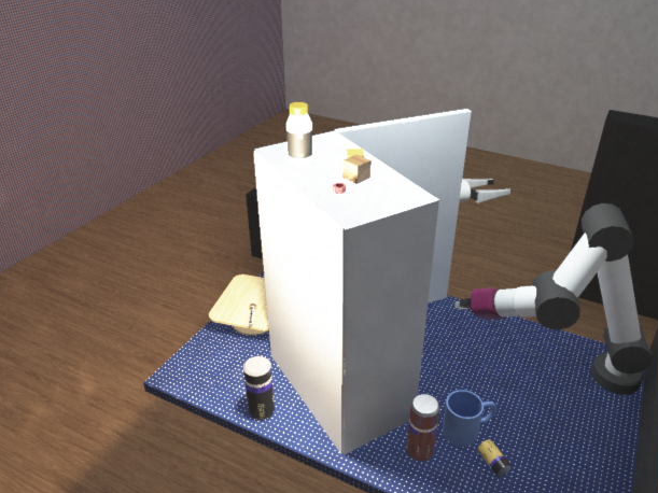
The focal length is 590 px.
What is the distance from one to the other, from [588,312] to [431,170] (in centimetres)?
180.7

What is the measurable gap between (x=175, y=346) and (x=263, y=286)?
4.093ft

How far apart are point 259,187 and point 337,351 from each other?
0.341m

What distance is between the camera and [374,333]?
0.996 metres

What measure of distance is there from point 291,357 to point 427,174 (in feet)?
1.619

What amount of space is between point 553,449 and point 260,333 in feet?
2.273

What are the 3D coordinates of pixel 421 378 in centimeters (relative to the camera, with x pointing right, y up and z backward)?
(20.6, -29.3, -129.3)

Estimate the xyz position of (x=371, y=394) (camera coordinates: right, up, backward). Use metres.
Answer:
(0.078, -0.273, -1.079)

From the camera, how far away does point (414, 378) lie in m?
1.127

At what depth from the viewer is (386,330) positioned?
1.010 m

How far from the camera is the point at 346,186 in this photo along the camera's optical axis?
937 millimetres

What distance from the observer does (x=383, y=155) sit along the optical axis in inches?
47.88

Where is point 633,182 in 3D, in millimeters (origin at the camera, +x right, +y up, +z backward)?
(1279, 269, -2410)

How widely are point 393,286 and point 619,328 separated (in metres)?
0.543

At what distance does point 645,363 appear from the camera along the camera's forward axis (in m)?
1.193

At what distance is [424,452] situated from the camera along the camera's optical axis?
3.600 ft

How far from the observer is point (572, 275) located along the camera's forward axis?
3.530 feet

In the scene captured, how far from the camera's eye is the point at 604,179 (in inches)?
96.93
